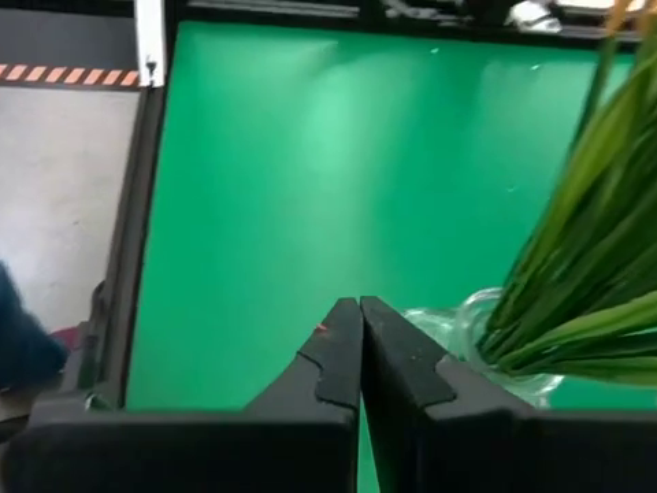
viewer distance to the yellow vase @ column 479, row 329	17.8 cm
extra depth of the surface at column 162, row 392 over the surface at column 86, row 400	5.5 cm
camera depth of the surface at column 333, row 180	37.4 cm
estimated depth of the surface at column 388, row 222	35.9 cm
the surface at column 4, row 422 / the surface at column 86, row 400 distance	83.3 cm
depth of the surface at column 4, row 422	82.0 cm
